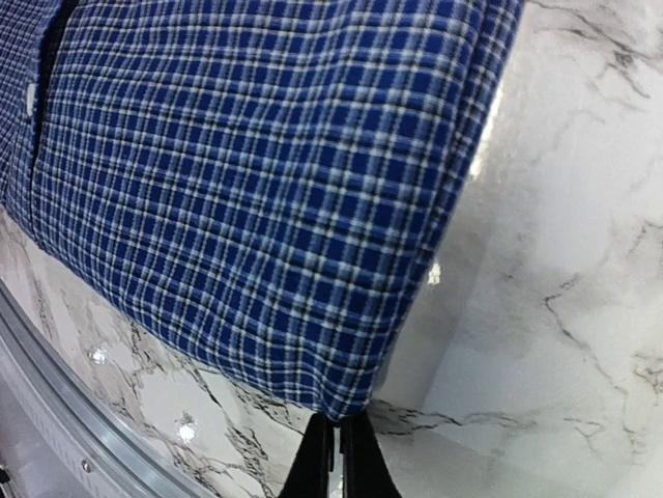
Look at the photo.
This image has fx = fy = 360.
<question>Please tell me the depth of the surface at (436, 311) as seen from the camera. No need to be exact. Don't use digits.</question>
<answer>Three inches.</answer>
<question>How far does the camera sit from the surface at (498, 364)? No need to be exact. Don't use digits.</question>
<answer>Three inches.</answer>
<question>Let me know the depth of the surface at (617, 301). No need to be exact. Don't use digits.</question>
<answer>Three inches.</answer>
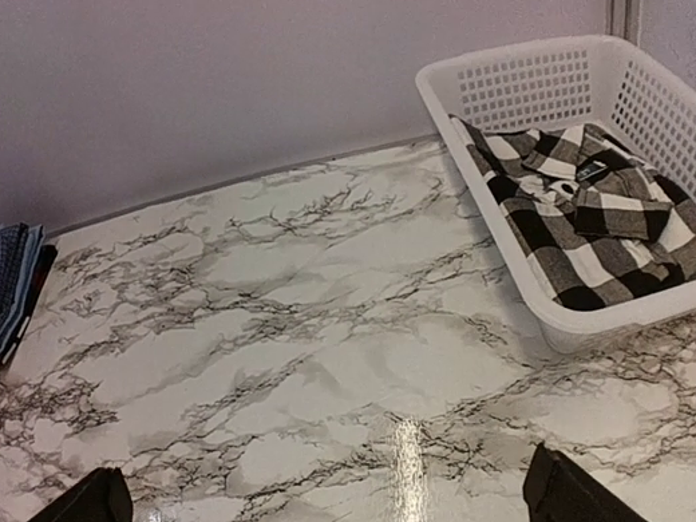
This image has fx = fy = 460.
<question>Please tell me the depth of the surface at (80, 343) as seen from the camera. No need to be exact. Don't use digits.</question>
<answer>Eighteen inches.</answer>
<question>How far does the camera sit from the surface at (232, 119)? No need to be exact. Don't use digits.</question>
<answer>Twenty-two inches.</answer>
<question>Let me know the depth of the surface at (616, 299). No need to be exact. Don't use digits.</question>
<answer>Twelve inches.</answer>
